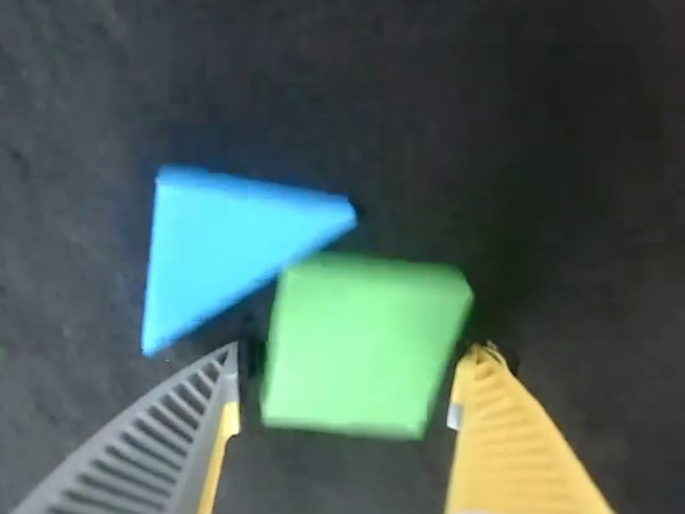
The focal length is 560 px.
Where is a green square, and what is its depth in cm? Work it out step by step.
Location: (364, 334)
Edge pixels: (270, 336), (449, 356)
Span in pixels = sqrt((449 - 270)^2 + (356 - 336)^2) = 180 px
Actual span ≈ 3.5 cm
Distance = focal length * actual span / span in pixels = 560 * 3.5 / 180 = 10.9 cm
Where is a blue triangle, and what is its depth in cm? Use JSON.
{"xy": [226, 231], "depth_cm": 9.7}
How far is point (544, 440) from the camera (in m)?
0.09
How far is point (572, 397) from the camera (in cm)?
12.4
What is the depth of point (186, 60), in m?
0.09
